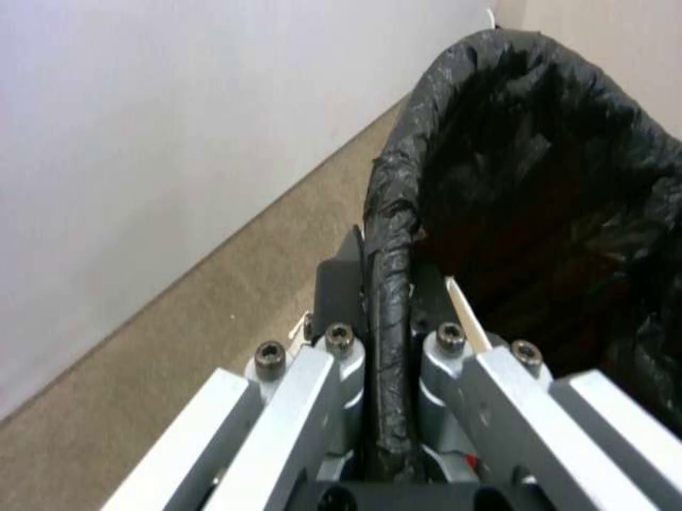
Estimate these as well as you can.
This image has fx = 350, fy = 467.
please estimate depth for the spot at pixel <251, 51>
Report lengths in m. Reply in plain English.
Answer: The z-distance from the camera to the spot at pixel <251, 51> is 0.447 metres.
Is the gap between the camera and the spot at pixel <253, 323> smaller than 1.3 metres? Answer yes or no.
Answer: Yes
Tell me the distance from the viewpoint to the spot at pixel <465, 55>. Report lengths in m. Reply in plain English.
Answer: The spot at pixel <465, 55> sits 0.148 metres from the camera.
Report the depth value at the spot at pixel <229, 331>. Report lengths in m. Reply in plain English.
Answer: The spot at pixel <229, 331> is at a depth of 0.549 metres.
